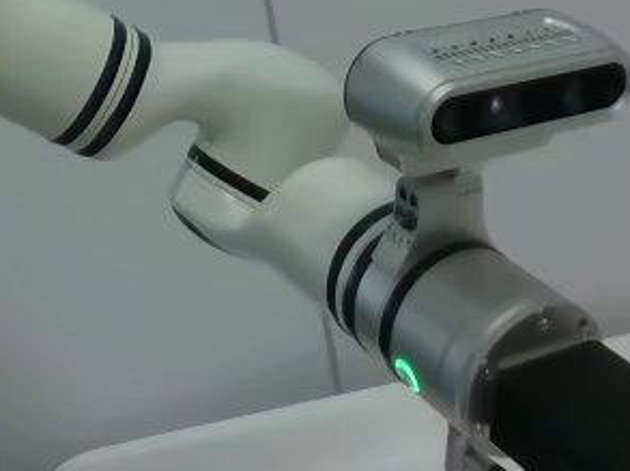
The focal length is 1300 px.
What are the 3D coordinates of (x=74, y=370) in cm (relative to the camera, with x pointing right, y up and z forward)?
(-15.9, -8.9, 86.1)

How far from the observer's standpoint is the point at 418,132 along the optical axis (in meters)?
0.454

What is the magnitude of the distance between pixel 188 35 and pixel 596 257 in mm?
324

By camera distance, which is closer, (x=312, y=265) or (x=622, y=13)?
(x=312, y=265)

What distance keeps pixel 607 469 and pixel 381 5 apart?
1.631 ft

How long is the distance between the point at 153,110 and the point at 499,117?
0.534 ft

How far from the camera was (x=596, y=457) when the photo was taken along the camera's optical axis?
42.0cm

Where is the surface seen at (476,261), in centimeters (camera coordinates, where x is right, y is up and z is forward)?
(6.0, -0.9, 49.7)

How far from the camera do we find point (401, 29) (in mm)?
864

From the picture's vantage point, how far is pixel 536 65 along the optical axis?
0.467 meters

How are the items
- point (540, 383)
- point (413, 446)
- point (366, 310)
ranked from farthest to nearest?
point (413, 446), point (366, 310), point (540, 383)

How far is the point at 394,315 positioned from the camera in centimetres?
49.9

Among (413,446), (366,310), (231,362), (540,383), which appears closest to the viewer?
(540,383)

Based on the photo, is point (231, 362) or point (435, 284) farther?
point (231, 362)

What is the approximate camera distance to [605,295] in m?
0.931

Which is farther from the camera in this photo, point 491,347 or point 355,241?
point 355,241

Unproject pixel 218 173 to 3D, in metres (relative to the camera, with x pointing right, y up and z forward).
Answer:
(-0.044, 0.028, 0.587)

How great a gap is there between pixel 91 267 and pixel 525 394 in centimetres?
45.5

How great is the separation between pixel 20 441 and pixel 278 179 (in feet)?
1.214

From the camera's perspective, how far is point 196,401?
0.881 m

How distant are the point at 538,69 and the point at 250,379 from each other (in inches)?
18.25

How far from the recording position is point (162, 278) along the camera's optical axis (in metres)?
0.860

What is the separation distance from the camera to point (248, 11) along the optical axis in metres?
0.840
